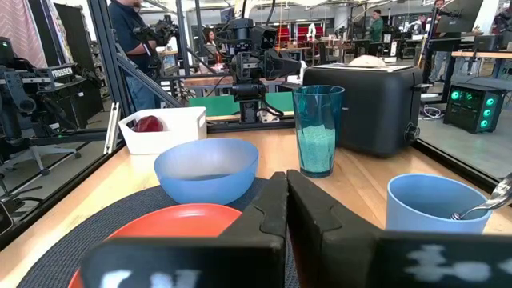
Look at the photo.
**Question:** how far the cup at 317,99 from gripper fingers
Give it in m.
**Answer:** 0.333 m

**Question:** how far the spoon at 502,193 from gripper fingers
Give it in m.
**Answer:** 0.203 m

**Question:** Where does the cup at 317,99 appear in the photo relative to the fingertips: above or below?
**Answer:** above

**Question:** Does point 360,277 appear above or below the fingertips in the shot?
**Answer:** below

